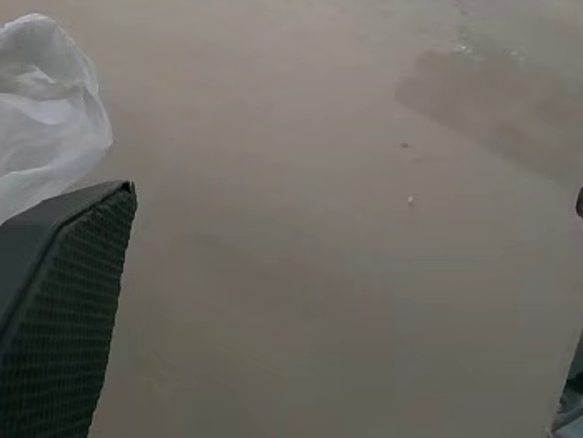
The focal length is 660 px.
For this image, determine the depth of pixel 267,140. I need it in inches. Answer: about 6.4 in
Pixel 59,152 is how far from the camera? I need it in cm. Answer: about 11.8 cm
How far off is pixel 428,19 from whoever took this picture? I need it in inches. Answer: about 8.4 in
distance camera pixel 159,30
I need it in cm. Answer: about 17.9 cm
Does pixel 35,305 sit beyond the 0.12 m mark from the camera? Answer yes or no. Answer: no
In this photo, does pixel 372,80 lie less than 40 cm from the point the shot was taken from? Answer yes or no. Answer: yes
